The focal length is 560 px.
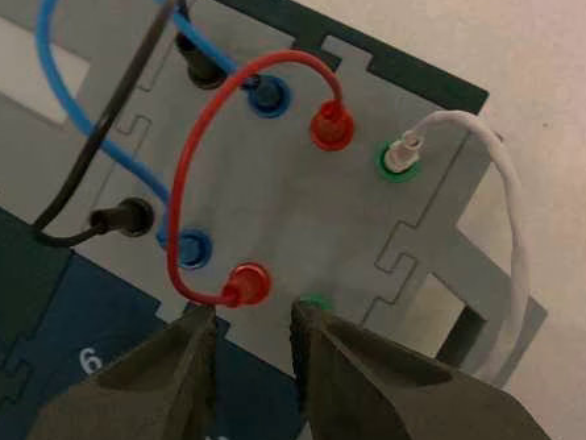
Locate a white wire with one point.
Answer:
(518, 223)

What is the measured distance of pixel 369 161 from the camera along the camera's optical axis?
0.186m

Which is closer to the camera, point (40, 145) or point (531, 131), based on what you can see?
point (40, 145)

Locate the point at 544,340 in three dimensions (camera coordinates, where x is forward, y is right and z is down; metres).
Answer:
(0.266, 0.112, 0.054)

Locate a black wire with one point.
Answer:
[96,144]

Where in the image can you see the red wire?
(181, 178)

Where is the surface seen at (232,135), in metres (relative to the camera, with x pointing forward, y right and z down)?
(0.189, -0.021, -0.029)

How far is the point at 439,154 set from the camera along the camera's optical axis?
18.4 cm

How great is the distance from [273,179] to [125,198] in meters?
0.053

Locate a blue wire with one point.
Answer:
(45, 28)

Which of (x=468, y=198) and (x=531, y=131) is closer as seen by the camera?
(x=468, y=198)

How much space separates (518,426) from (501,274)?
11.2 centimetres

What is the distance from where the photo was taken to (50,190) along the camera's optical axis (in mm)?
195

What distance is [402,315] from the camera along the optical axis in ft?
0.614

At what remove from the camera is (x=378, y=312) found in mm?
187

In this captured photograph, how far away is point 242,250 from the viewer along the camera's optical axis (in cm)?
19.0

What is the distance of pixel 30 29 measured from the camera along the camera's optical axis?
0.639ft

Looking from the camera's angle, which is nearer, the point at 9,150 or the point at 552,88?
the point at 9,150

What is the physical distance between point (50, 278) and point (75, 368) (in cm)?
3.4

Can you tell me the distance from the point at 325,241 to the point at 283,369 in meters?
0.046

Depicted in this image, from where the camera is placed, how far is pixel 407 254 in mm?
186
